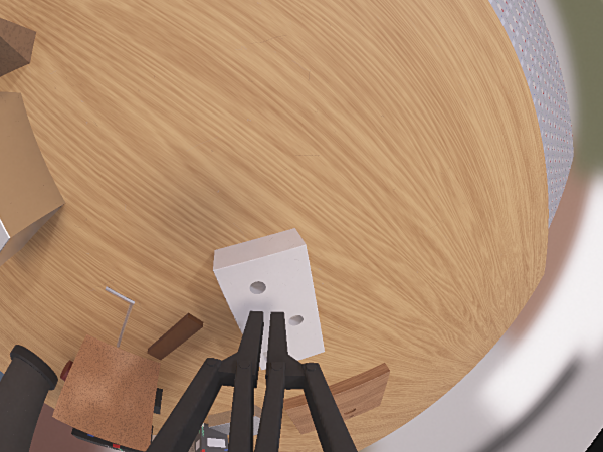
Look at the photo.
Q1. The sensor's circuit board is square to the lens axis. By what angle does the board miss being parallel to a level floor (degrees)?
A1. 28

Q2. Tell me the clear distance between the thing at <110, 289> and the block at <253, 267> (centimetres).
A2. 9

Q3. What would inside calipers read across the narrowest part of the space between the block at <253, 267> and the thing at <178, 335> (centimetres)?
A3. 4

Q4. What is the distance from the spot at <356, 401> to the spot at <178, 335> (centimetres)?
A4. 30

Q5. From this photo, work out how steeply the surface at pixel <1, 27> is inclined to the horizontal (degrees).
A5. 90

